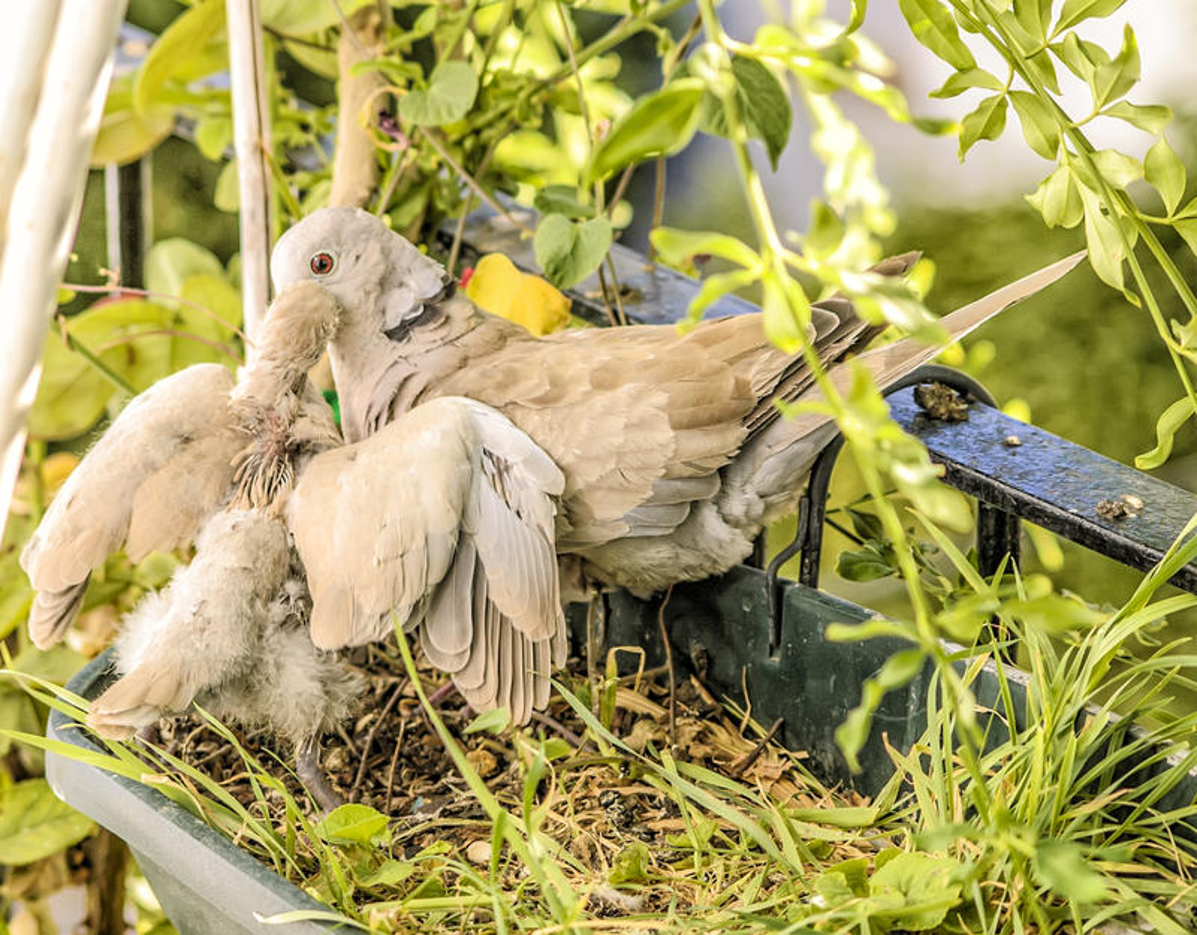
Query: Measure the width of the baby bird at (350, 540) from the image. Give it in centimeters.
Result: 18.2 cm or so.
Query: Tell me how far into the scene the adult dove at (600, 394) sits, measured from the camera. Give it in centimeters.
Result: The depth is 73.5 cm.
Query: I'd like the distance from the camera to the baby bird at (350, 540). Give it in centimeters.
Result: I'd estimate 68.6 cm.
